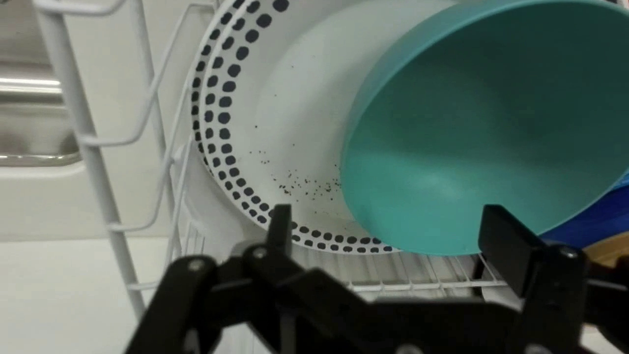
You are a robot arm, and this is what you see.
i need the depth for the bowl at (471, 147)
Approximately 253 mm.
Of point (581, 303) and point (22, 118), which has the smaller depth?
Point (581, 303).
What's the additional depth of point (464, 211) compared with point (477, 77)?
Approximately 36 mm.
